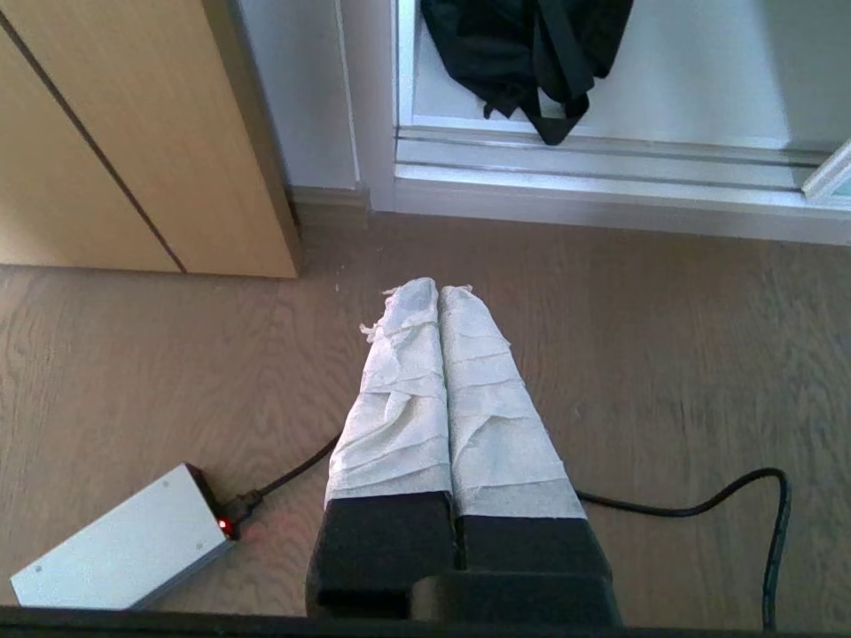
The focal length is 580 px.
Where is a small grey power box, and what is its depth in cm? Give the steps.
Pixel: (120, 554)
Edges: (97, 519), (151, 600)
Size in the image = √((151 - 97)² + (600 - 519)²) = 97 px
Actual size ≈ 10.6 cm
Distance = focal length × actual size / size in the image = 580 × 10.6 / 97 = 63.4 cm
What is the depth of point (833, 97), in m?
0.794
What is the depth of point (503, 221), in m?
0.818
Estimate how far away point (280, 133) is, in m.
0.672
